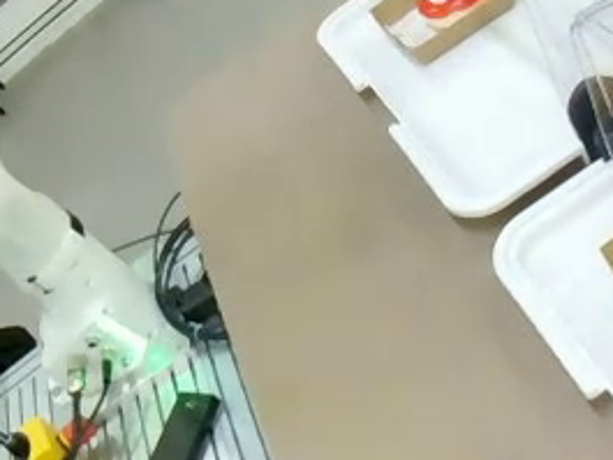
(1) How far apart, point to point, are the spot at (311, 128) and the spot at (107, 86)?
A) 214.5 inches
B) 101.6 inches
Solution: B
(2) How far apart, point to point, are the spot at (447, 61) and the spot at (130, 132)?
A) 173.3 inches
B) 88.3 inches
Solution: B
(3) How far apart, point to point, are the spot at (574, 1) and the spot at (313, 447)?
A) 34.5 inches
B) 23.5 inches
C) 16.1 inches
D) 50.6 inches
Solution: C
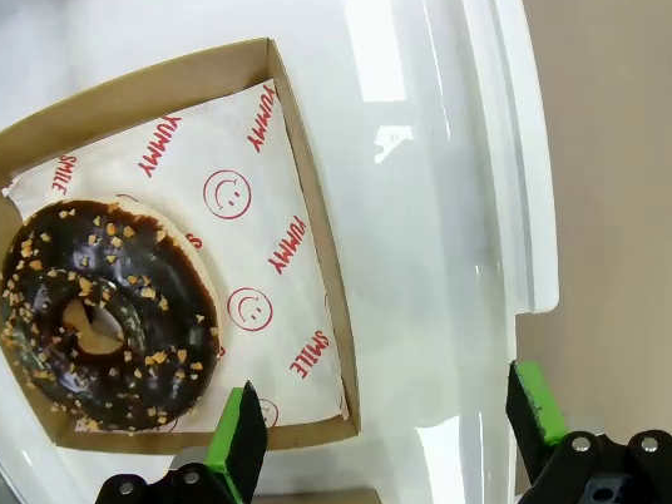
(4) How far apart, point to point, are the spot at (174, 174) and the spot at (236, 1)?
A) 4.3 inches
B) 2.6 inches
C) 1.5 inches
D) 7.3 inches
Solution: B
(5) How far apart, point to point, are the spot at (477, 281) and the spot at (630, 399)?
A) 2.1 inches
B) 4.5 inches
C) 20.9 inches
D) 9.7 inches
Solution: B
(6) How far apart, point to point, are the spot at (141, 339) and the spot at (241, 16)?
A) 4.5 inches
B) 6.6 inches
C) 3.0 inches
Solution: A
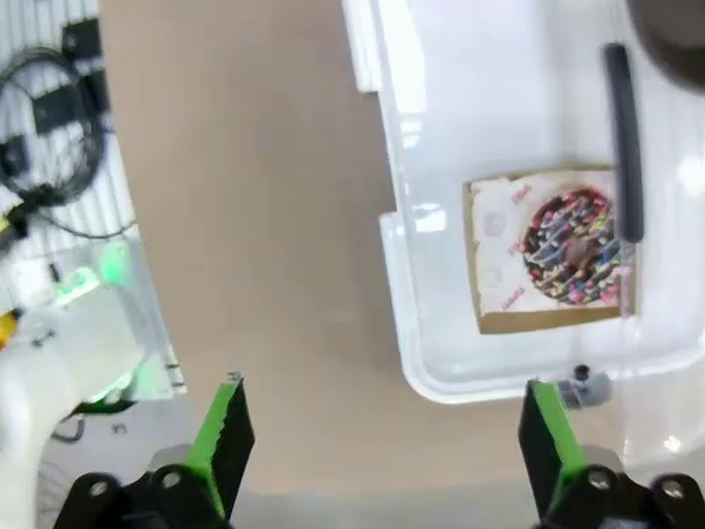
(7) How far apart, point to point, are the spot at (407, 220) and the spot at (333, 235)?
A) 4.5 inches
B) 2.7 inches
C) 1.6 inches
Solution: B
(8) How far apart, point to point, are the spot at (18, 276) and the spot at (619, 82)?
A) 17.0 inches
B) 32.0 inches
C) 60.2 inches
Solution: B
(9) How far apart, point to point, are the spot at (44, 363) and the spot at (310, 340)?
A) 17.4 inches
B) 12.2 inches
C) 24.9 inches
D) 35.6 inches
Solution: B
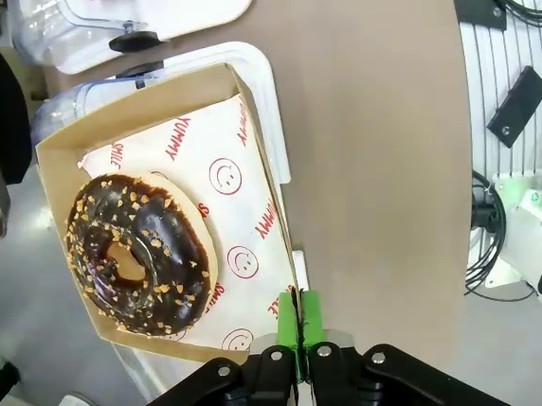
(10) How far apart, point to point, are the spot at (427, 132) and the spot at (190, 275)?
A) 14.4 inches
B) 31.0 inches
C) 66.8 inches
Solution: A
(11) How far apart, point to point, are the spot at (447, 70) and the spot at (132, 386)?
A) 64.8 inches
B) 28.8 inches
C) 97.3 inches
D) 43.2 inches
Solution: C
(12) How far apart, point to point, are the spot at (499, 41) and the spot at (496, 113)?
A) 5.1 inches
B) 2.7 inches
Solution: A
